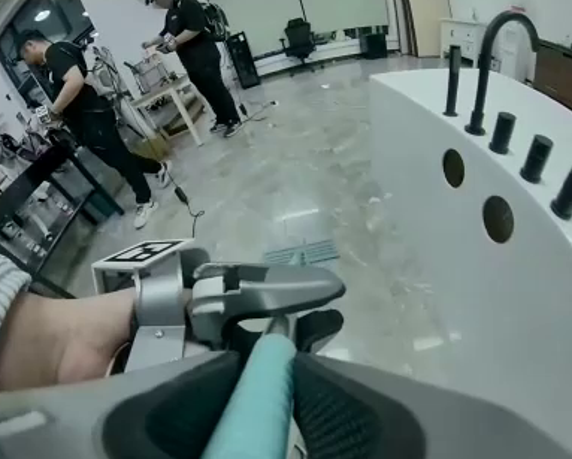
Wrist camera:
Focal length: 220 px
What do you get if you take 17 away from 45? Taking 17 away from 45 leaves 28.
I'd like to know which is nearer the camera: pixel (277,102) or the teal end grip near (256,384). The teal end grip near (256,384).
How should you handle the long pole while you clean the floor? Keep a firm hold on the pole and move it in smooth, slow strokes, steering clear of the cable on the floor.
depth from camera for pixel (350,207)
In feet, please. 3.9 feet.
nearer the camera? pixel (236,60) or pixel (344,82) Pixel (344,82).
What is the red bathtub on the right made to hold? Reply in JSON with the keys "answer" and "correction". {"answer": "water", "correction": "The bathtub is white, not red."}
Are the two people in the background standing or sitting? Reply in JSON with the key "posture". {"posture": "standing"}
